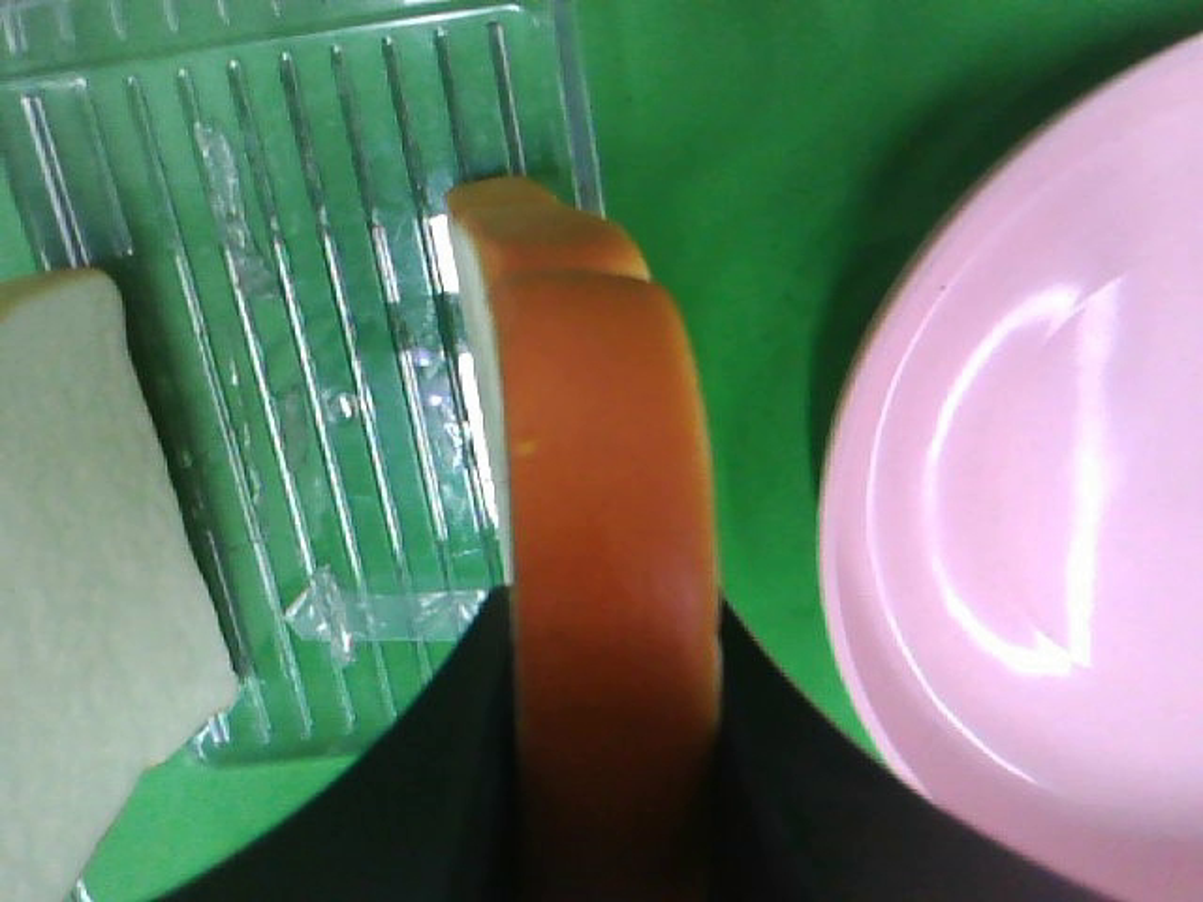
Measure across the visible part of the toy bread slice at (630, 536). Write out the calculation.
Physical span: about 1.9 cm
Opposite edges: (512, 550), (713, 527)
Span in the image = sqrt((713 - 512)^2 + (550 - 527)^2) = 202 px
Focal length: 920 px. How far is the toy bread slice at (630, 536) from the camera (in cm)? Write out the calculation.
Distance = focal length * physical span / span in the image = 920 * 1.9 / 202 = 8.7 cm
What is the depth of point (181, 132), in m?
0.199
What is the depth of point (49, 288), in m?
0.187
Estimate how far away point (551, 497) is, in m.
0.082
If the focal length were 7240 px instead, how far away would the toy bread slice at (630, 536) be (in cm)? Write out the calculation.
Distance = focal length * physical span / span in the image = 7240 * 1.9 / 202 = 68.1 cm
